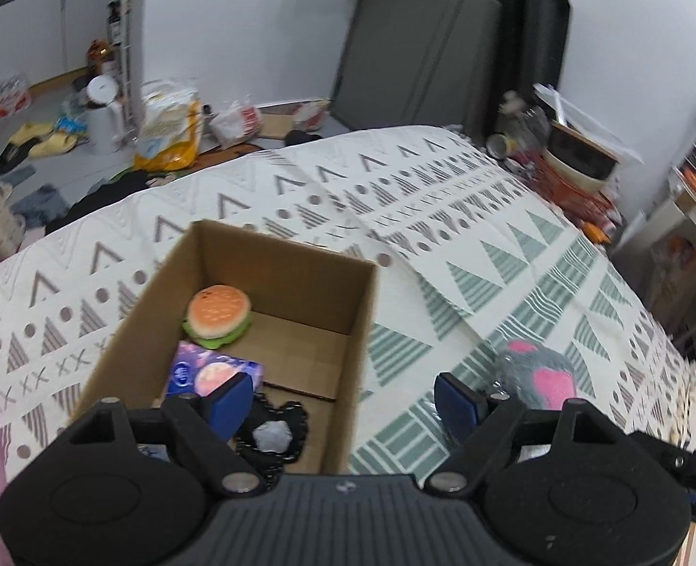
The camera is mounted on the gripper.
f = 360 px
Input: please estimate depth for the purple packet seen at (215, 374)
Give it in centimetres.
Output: 24.7
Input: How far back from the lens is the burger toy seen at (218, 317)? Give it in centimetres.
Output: 27.4
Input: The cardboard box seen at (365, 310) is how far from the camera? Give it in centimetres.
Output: 24.8
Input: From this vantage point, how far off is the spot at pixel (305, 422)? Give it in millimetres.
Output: 241
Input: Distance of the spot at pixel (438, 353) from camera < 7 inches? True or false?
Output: False.
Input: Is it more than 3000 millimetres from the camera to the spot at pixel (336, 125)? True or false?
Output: False.
